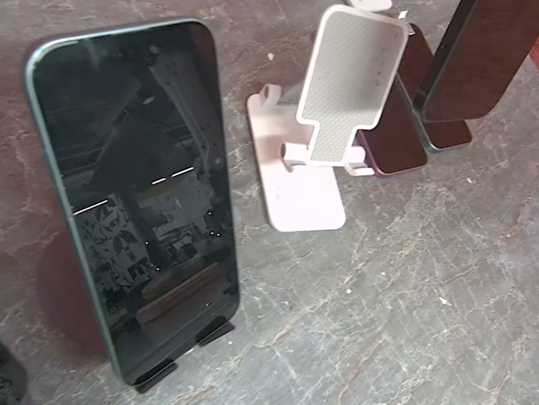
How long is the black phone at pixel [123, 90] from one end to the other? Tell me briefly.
It measures roughly 14.8 cm.
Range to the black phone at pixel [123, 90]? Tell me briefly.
Maybe 14.7 cm.
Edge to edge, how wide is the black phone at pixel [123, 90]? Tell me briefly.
roughly 7.0 cm
